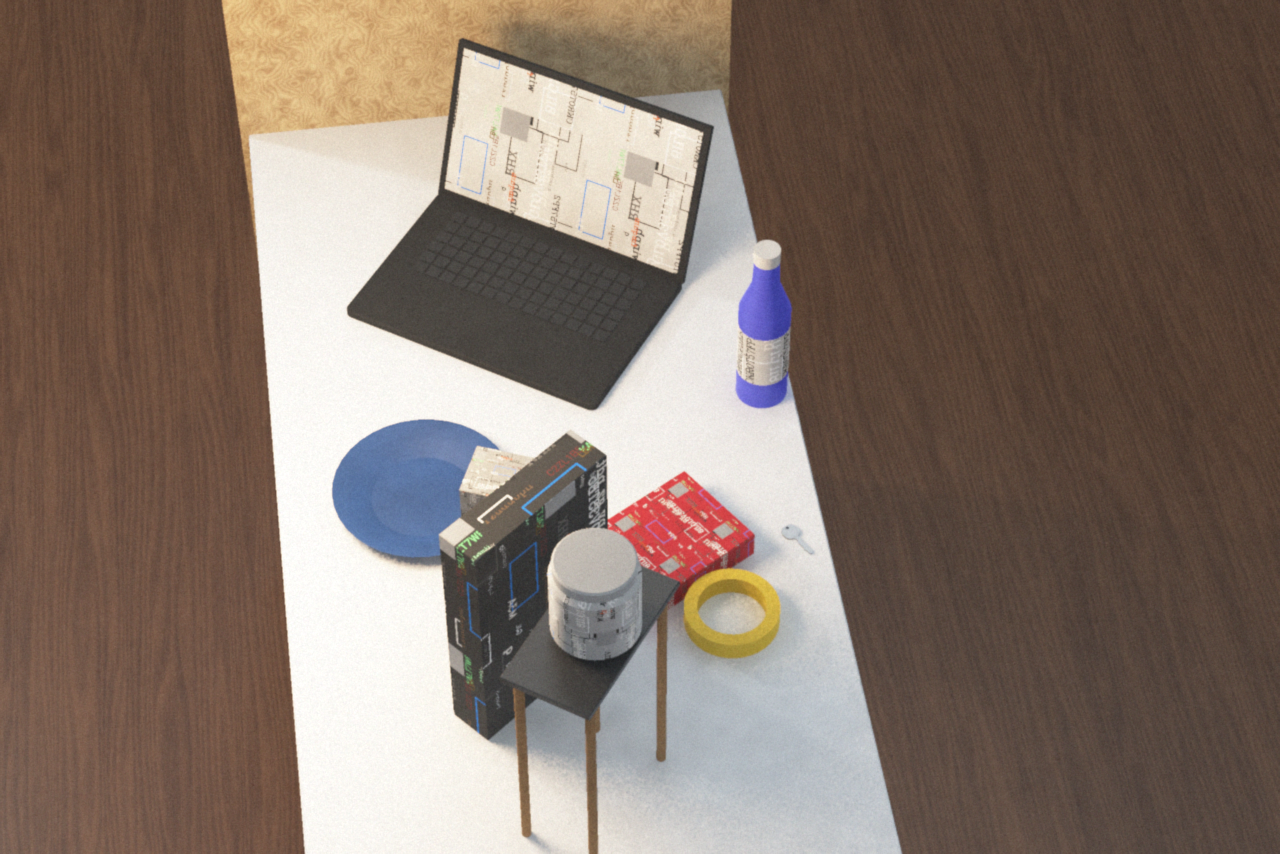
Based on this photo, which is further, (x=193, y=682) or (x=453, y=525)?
(x=193, y=682)

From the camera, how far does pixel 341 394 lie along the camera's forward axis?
3.44 metres

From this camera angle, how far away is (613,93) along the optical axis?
11.408 feet

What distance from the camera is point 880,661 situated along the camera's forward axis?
4.13 m

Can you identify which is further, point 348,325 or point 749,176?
point 749,176

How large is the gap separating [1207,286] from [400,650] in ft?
6.17

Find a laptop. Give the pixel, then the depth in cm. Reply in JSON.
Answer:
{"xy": [545, 229], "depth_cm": 359.7}

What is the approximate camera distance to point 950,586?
166.09 inches

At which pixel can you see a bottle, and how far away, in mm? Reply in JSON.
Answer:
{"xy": [763, 332], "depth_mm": 3328}

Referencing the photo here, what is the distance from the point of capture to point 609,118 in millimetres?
3492

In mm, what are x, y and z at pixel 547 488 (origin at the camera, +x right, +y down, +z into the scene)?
(-92, 61, 2949)

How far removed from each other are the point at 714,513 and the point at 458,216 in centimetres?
57.7

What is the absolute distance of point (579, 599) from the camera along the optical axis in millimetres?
2762

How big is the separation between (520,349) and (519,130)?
27.9 centimetres

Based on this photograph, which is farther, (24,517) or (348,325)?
(24,517)

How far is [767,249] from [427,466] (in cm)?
46.2

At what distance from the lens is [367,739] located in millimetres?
3116

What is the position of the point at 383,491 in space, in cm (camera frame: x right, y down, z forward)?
(-29.0, 7.3, 333.7)

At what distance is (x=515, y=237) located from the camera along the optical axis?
3592 millimetres
